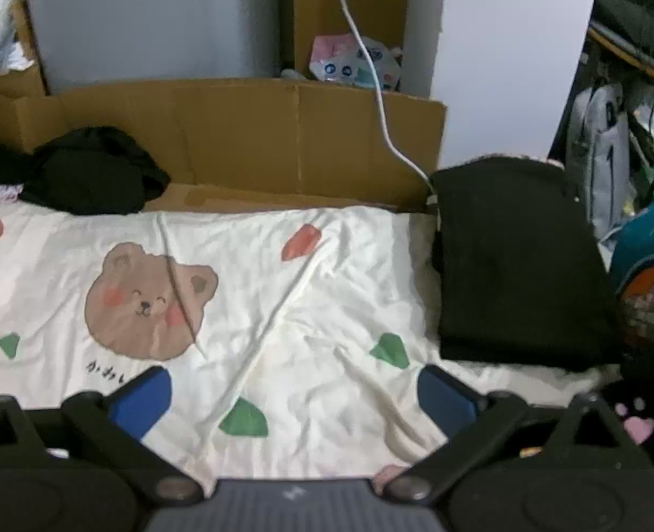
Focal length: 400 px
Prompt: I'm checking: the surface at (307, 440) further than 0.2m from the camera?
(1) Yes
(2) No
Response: 1

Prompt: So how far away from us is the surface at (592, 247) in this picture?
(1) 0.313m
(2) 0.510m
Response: 2

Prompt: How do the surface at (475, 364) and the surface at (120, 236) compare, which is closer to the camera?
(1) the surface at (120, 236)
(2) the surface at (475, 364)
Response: 2

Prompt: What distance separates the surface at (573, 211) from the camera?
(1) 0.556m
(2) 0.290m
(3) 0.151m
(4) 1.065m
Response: 1

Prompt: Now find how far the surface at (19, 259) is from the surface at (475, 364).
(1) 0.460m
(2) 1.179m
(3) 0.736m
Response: 3

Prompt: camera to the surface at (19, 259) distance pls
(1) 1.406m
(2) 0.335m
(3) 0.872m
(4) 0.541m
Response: 4

